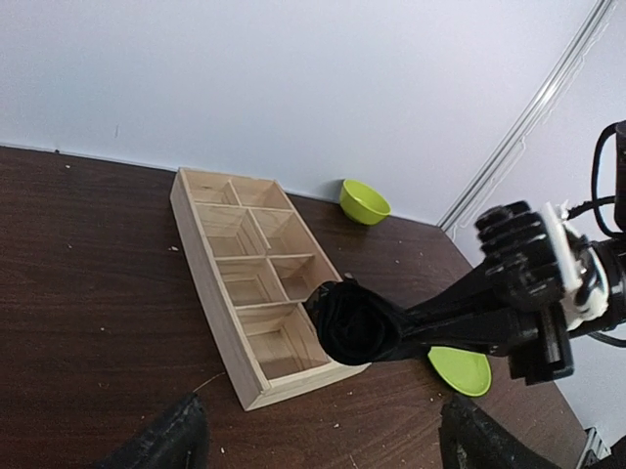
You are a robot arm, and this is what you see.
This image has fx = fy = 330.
- What's the camera depth reading for the spot at [581, 78]?
1. 62.7 cm
2. 35.3 cm
- 1
- Need the farther of the spot at [310, 238] and the spot at [431, 231] from the camera.
1. the spot at [431, 231]
2. the spot at [310, 238]
- 1
- which of the spot at [118, 52] and the spot at [400, 104] does the camera see from farther away
1. the spot at [118, 52]
2. the spot at [400, 104]
- 2
